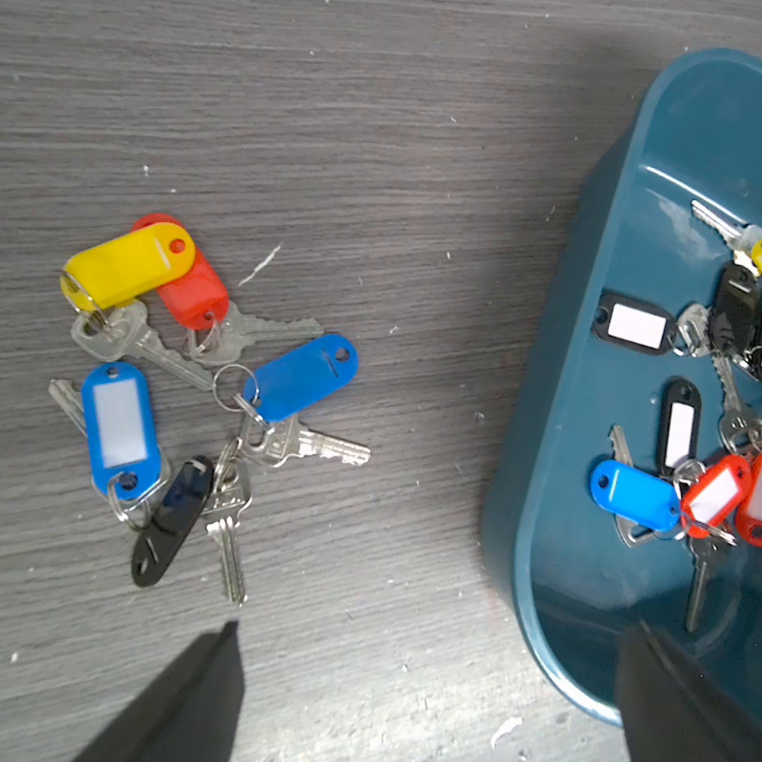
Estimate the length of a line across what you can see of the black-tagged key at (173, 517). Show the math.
Actual size ≈ 5.0 cm
Edges: (134, 582), (209, 460)
Size in pixels = √((209 − 134)² + (582 − 460)²) = 143 px
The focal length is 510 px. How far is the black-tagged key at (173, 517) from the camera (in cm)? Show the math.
Distance = focal length × actual size / size in pixels = 510 × 5.0 / 143 = 17.8 cm
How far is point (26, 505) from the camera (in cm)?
18.4
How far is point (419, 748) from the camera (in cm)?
20.9
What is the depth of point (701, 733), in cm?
6.9
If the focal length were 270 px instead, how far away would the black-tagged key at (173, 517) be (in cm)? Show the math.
Distance = focal length × actual size / size in pixels = 270 × 5.0 / 143 = 9.4 cm
